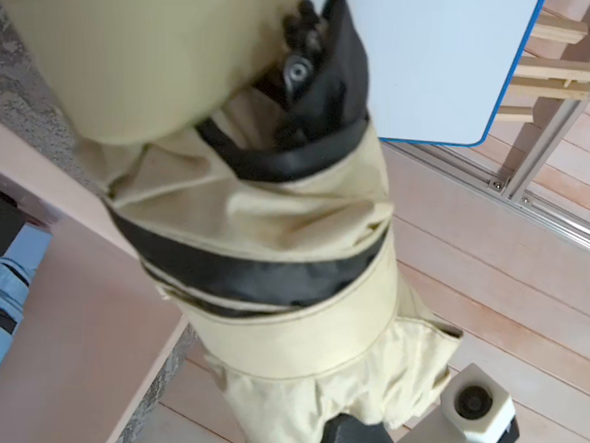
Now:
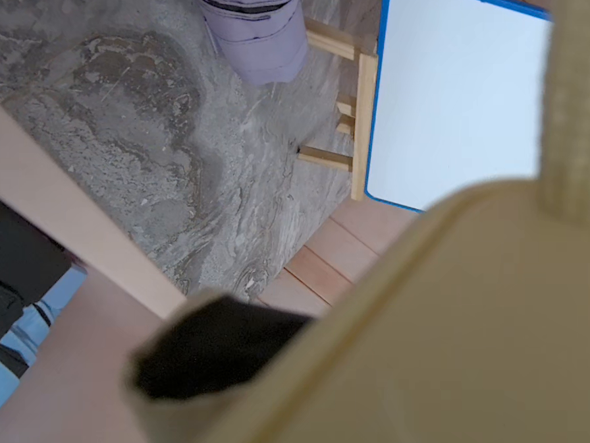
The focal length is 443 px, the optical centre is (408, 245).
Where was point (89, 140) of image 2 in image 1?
[27, 112]
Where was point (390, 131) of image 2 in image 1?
hidden
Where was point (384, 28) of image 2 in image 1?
out of view
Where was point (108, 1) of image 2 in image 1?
out of view
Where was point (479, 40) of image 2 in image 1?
out of view
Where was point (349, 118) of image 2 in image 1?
hidden
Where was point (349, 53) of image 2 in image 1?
out of view
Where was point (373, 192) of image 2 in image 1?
hidden
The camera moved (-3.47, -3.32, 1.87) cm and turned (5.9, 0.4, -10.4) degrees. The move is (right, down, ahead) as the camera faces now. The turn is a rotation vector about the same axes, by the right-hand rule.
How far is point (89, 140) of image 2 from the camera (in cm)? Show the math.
Match in image 1: (27, 112)
Lens distortion: small, but non-square pixels can throw off triangulation
Depth by eye ~ 27.2 cm
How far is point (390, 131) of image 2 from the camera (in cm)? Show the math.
Match in image 1: hidden, so can't triangulate
Depth by eye ~ 43.0 cm
